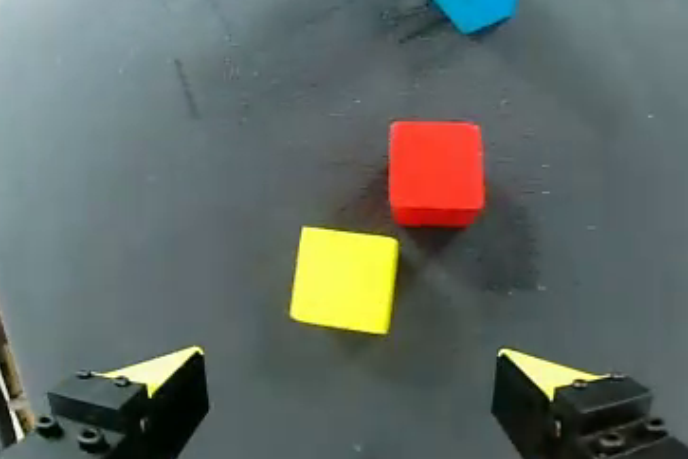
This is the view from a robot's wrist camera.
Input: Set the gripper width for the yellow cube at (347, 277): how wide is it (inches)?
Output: approx. 1.3 inches
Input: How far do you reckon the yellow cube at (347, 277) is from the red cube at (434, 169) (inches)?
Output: approx. 1.8 inches
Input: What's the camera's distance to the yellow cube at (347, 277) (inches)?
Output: approx. 5.1 inches
